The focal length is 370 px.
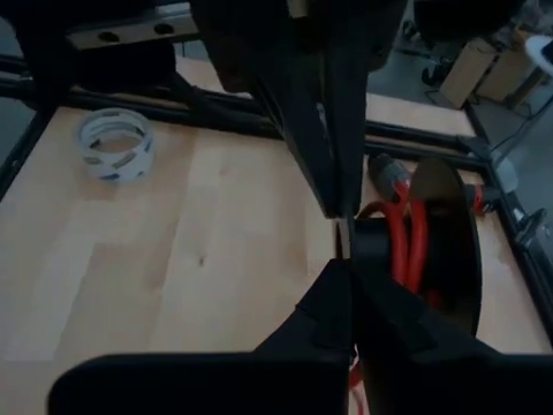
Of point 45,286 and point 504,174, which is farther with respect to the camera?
point 504,174

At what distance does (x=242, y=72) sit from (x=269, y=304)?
0.36m

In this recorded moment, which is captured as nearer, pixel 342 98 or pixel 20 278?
pixel 342 98

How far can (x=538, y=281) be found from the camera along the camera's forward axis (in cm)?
51.8

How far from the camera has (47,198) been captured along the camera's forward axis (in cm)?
49.3

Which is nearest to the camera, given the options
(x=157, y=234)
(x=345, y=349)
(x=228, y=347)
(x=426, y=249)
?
(x=345, y=349)

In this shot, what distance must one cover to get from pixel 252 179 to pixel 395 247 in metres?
0.46

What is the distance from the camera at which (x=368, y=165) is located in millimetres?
611

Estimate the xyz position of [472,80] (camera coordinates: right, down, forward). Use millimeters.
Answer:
(1169, -759, 2122)

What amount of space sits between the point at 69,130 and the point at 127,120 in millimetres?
91

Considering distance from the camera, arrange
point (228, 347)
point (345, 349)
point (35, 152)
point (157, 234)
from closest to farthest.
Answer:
point (345, 349)
point (228, 347)
point (157, 234)
point (35, 152)

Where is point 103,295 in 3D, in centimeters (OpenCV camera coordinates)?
(-18.9, 9.7, 43.0)

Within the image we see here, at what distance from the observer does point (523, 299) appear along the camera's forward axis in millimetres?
514

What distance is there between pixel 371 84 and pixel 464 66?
559mm

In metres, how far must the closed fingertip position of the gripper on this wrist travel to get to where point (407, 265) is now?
0.02

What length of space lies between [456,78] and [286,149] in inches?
79.38

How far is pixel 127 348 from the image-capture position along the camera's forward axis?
0.40 metres

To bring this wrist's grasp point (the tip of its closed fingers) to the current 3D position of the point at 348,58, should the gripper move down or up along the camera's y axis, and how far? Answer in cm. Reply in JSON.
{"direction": "up", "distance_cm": 6.9}

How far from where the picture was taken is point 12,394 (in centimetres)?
36.4

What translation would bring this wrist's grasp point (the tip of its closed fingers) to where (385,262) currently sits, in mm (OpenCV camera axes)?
(14, -1, 13)

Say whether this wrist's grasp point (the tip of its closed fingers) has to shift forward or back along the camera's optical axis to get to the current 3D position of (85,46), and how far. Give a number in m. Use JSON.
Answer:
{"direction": "forward", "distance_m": 0.032}

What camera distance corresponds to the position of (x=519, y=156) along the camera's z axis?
2.07 metres

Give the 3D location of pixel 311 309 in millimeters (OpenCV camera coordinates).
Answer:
(7, 20, 72)

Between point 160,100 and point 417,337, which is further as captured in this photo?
point 160,100

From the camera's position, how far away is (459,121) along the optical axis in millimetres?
755

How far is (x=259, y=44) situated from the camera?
0.397 ft

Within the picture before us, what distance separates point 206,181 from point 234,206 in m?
0.06
